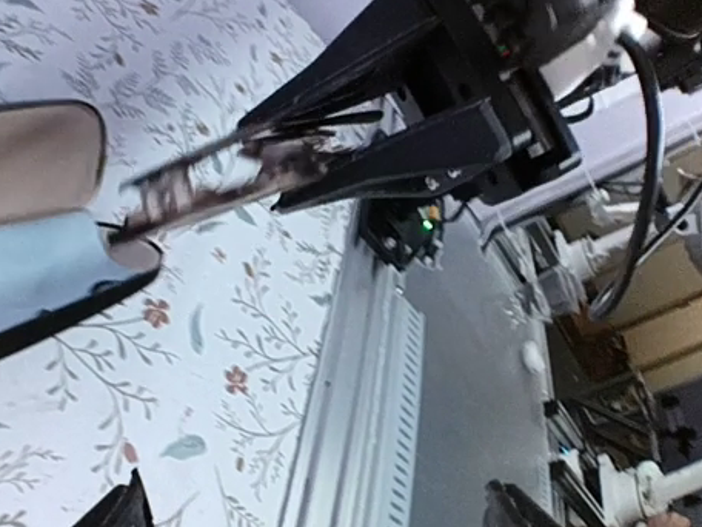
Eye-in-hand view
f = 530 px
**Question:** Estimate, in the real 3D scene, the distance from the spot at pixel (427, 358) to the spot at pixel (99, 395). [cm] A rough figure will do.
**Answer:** 34

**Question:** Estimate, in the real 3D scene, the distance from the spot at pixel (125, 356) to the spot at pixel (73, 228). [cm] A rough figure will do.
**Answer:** 7

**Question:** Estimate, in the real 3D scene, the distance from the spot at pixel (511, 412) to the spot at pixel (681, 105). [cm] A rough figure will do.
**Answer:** 50

